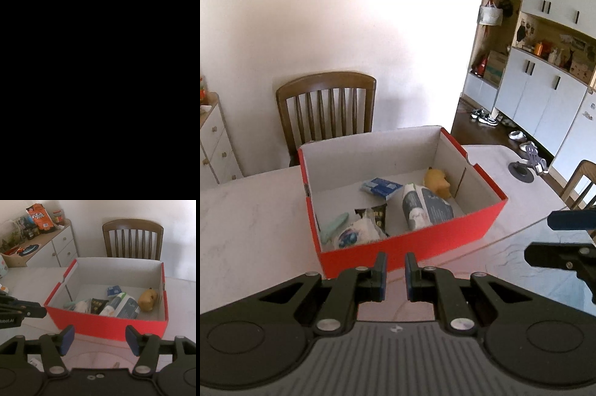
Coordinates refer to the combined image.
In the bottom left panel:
Width of the rounded yellow toy seen at [147, 300] greater than 9.4 centimetres? Answer: no
